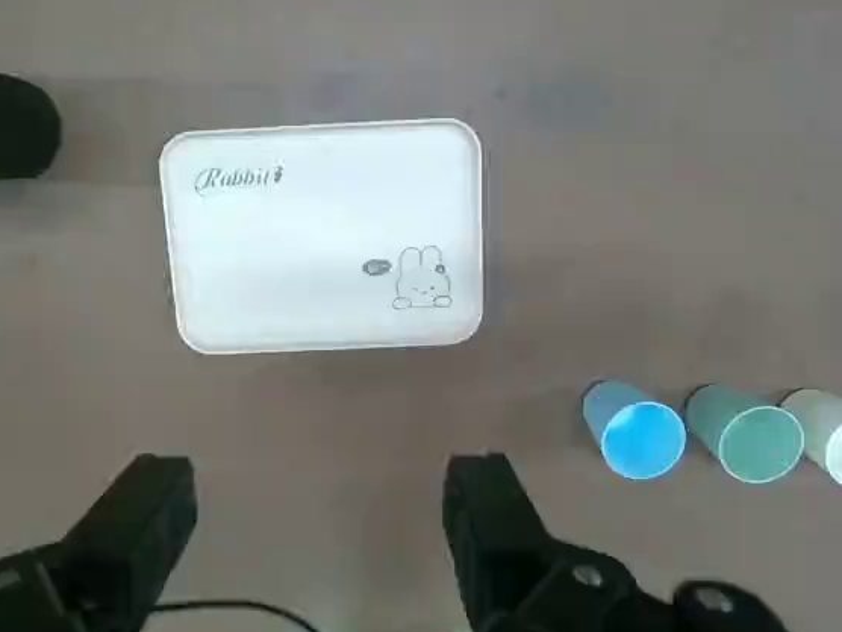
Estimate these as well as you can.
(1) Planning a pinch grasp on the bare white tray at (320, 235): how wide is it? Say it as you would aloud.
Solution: Twenty-two centimetres.
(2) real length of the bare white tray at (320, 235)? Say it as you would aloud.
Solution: Thirty-one centimetres.
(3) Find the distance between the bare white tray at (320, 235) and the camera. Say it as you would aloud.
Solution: Fifty-eight centimetres.
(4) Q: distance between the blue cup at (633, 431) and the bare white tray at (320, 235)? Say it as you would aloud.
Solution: Thirty-five centimetres.
